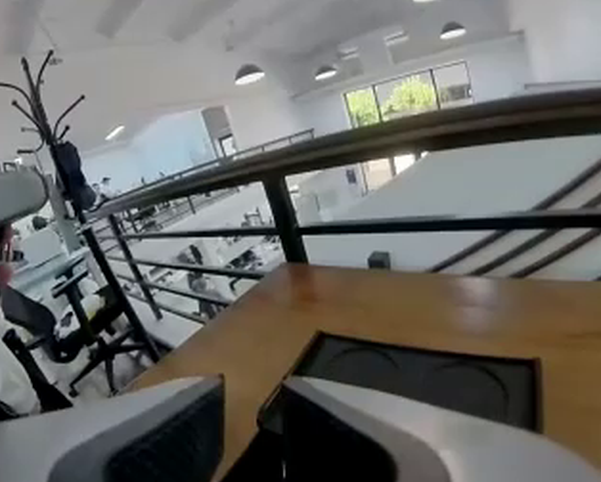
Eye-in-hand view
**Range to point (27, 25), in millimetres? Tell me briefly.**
Point (27, 25) sits 2399 mm from the camera.

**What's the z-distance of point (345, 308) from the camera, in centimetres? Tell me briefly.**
The range from the camera to point (345, 308) is 54.5 cm.

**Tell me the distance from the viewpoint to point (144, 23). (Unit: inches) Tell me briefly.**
From the lens, point (144, 23) is about 155.1 in away.

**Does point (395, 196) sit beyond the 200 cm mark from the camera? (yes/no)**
yes

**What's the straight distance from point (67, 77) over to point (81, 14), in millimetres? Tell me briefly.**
Point (81, 14) lies at a distance from point (67, 77) of about 1273 mm.

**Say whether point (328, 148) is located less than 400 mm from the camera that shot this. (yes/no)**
no

